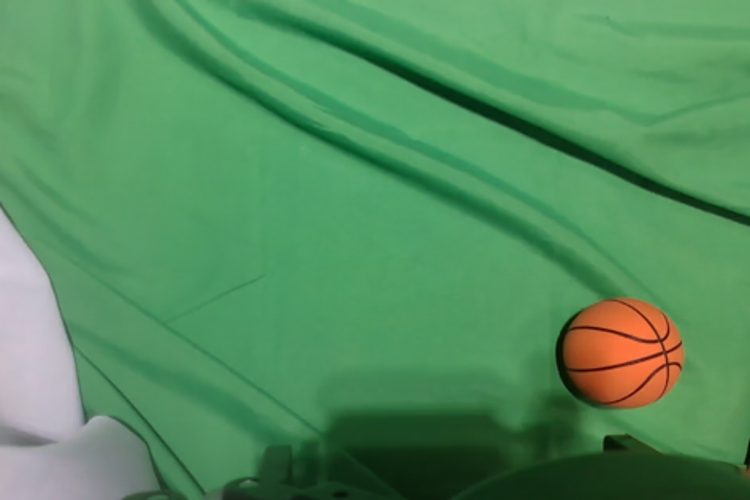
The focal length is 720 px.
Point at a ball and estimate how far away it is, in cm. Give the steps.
Position in the image: (623, 354)
Edges: (623, 299), (623, 407)
Span in pixels = 407 − 299 = 108 px
Actual span ≈ 5.7 cm
Distance = focal length × actual span ÷ span in pixels = 720 × 5.7 ÷ 108 = 38.0 cm
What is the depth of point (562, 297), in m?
0.422
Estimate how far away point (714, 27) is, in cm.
41.7
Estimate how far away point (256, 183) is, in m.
0.423
